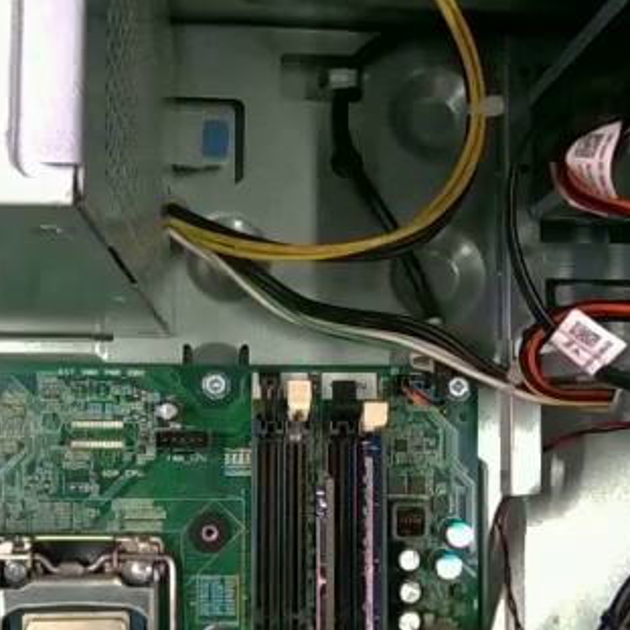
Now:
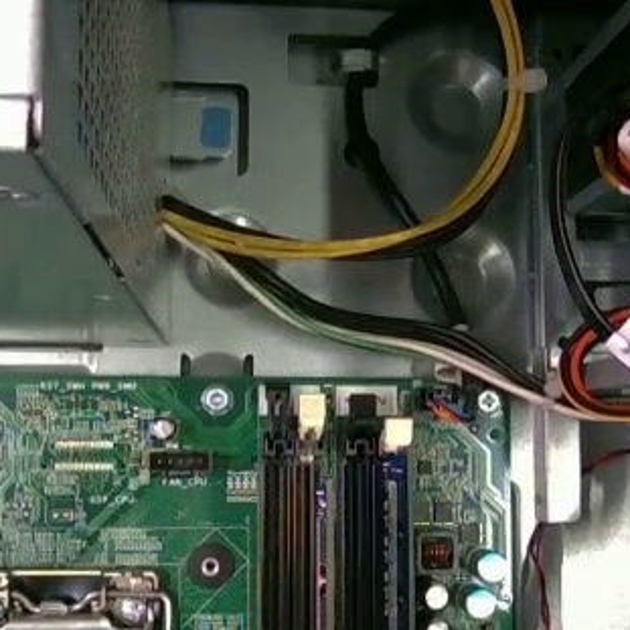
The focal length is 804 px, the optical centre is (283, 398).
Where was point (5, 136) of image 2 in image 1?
[56, 194]
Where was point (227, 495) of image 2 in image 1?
[225, 469]
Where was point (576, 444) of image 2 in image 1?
[537, 425]
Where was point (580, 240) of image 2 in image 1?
[543, 241]
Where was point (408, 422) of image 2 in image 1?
[384, 405]
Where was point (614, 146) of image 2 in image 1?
[564, 164]
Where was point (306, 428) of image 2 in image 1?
[295, 410]
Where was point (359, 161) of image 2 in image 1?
[344, 169]
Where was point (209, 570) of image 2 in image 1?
[208, 536]
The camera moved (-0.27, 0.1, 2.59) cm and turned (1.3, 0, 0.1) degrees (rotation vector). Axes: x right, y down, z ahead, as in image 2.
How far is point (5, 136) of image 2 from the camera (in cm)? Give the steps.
Match in image 1: (56, 194)
Lens distortion: small
With the camera's turn undone = (56, 194) rotated by (-1.3, 0, -0.1) degrees = (57, 214)
Disparity in y = 214 - 136 = 78 px
Pixels from centre = 214 - 398 = -184 px
Depth = (focal length * move down - pixels from centre * move ahead) / disparity = (804 * 0.1 - (-184) * 2.59) / 78 = (80.4 - (-476.56)) / 78 = 556.96 / 78 = 7.1 cm
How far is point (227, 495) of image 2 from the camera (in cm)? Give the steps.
Match in image 1: (225, 469)
Lens distortion: small
With the camera's turn undone = (225, 469) rotated by (-1.3, 0, -0.1) degrees = (225, 488)
Disparity in y = 488 - 495 = -7 px, too small to triangulate
Depth by eye ≈ 21.0 cm
